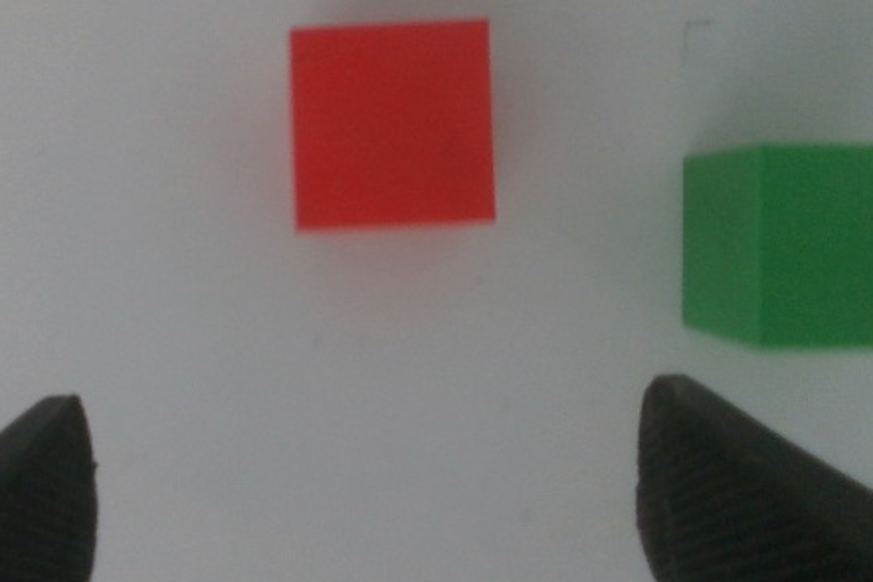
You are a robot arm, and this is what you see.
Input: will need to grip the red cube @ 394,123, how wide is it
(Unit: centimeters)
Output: About 4.9 cm.
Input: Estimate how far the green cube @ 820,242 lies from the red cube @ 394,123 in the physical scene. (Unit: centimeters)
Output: 10.8 cm
